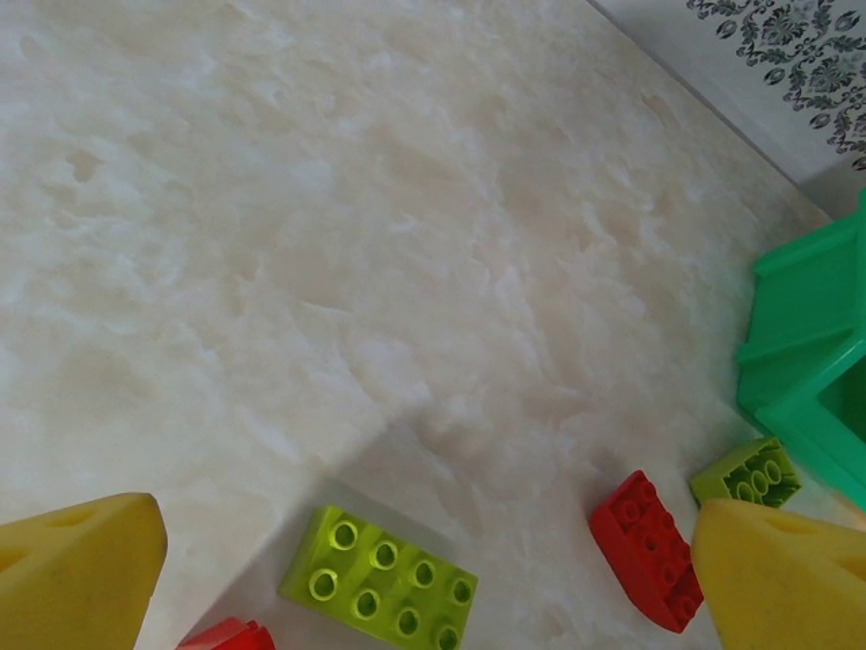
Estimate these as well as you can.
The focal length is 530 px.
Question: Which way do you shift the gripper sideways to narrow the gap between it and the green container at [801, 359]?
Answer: right

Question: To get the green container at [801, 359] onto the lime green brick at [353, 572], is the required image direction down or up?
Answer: down

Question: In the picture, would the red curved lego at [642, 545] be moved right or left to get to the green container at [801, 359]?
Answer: right

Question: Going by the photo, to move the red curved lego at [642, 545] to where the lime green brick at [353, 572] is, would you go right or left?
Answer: left

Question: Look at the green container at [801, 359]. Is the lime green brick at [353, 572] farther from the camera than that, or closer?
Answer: closer

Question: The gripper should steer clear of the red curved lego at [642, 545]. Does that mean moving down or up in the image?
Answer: up

